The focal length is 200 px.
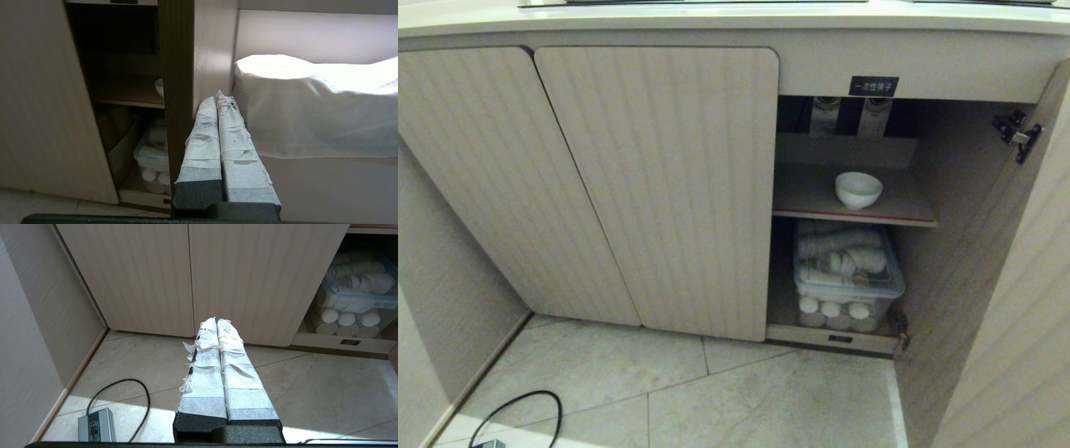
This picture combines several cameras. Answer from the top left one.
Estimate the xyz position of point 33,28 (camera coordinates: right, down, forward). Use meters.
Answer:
(-0.440, -0.225, 0.520)

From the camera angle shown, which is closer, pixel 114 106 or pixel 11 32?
pixel 11 32

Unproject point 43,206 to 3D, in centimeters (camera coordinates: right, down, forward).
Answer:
(-73.1, 43.2, 92.2)

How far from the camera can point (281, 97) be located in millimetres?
597

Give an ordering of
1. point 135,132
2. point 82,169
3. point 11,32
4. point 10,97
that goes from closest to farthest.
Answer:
point 11,32 → point 10,97 → point 82,169 → point 135,132

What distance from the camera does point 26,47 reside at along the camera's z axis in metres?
0.550

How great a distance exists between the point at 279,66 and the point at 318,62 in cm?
27.4

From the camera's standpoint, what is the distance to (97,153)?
73.1cm

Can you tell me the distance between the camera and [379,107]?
0.572 metres

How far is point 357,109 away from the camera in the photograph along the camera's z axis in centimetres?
57.7

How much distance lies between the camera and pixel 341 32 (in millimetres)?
750

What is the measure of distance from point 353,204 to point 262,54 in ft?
2.140

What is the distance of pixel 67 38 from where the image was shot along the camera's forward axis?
0.522 m

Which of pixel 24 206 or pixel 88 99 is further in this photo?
pixel 24 206

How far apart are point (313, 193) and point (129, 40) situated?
975 millimetres

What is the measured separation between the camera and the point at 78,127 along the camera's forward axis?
67.9 centimetres

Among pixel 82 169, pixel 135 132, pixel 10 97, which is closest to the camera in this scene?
pixel 10 97

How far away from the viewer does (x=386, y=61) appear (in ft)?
2.361

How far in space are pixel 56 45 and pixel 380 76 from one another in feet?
3.221

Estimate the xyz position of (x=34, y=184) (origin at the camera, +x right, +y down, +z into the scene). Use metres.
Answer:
(-0.753, 0.320, 0.898)

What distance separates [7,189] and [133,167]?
2.086 ft

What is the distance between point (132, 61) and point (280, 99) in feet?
2.271

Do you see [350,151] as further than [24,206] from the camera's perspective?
No
